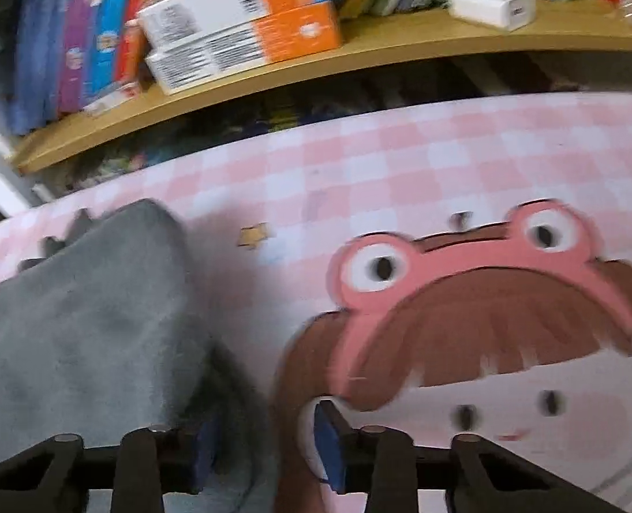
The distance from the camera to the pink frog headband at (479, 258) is 19.8 cm.
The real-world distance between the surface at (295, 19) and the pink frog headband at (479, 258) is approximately 21.0 cm.
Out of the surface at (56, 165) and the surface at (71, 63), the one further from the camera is the surface at (56, 165).
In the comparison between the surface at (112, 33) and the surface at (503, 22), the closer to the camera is the surface at (503, 22).
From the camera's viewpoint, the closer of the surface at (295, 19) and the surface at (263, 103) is the surface at (295, 19).
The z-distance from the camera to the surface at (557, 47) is 26.6 cm.
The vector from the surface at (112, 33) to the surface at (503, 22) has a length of 32.4 cm.
